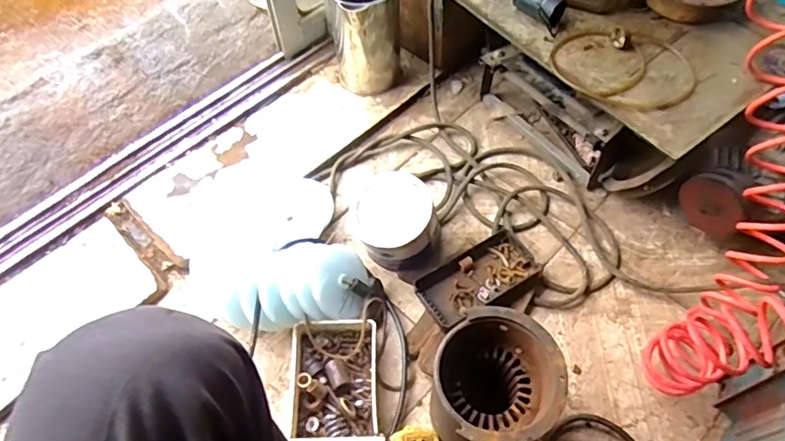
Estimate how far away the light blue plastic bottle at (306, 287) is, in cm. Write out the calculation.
Opposite edges: (221, 301), (372, 277)
True size ~ 22.3 cm
Size in the image = sqrt((372 - 221)**2 + (301 - 277)**2) = 153 px
Focal length ~ 540 px
Depth = focal length * true size / size in the image = 540 * 22.3 / 153 = 78.7 cm
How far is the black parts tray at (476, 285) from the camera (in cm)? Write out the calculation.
Opposite edges: (429, 313), (530, 253)
True size ~ 18.0 cm
Size in the image = sqrt((530 - 429)**2 + (313 - 253)**2) = 117 px
Depth = focal length * true size / size in the image = 540 * 18.0 / 117 = 83.1 cm
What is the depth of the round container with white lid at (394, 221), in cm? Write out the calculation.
Opposite edges: (393, 171), (393, 271)
True size ~ 15.5 cm
Size in the image = 271 - 171 = 100 px
Depth = focal length * true size / size in the image = 540 * 15.5 / 100 = 83.7 cm
